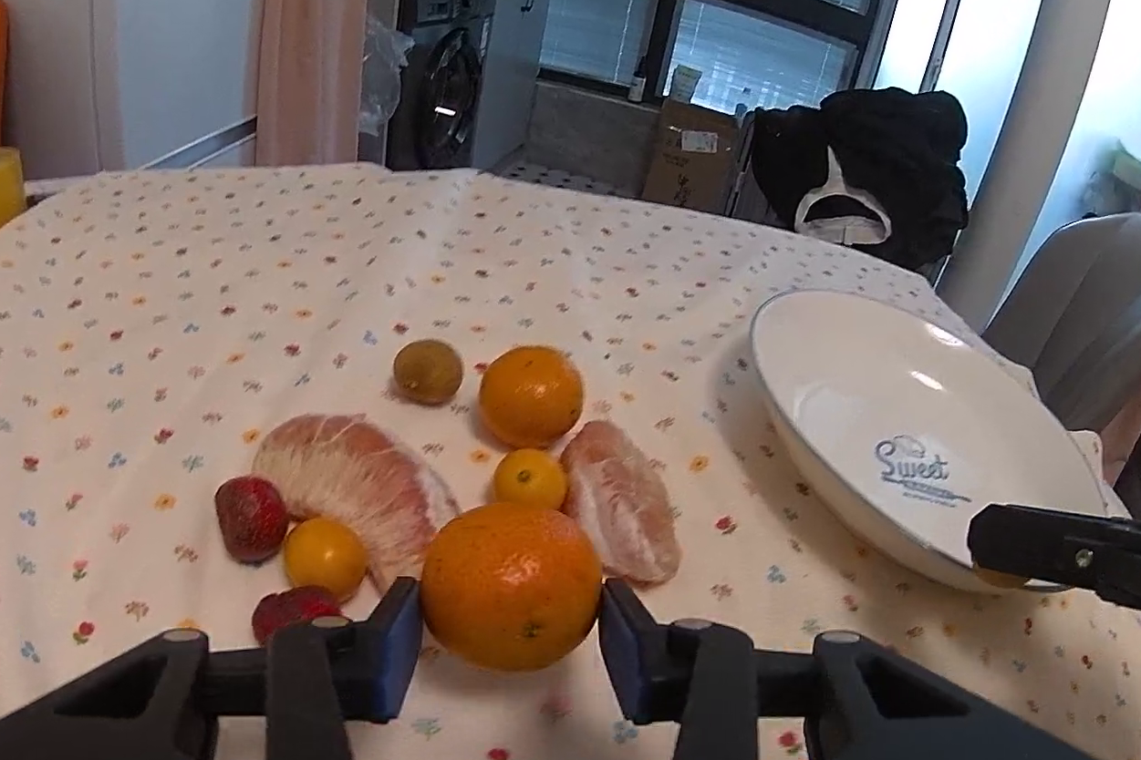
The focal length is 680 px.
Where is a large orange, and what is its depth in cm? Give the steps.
Pixel: (513, 579)
Endpoints: (422, 572), (598, 603)
Size in pixels = √((598 − 422)² + (603 − 572)²) = 179 px
True size ≈ 3.9 cm
Distance from the camera = focal length × true size ÷ size in pixels = 680 × 3.9 ÷ 179 = 14.8 cm
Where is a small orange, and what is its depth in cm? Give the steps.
Pixel: (533, 385)
Endpoints: (479, 397), (583, 397)
Size in pixels = 583 − 479 = 104 px
True size ≈ 3.9 cm
Distance from the camera = focal length × true size ÷ size in pixels = 680 × 3.9 ÷ 104 = 25.5 cm
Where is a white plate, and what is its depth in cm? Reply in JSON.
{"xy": [903, 426], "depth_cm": 31.4}
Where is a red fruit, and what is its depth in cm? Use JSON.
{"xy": [249, 505], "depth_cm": 19.4}
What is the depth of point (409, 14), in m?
1.36
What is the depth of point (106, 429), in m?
0.23
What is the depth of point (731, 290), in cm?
40.9
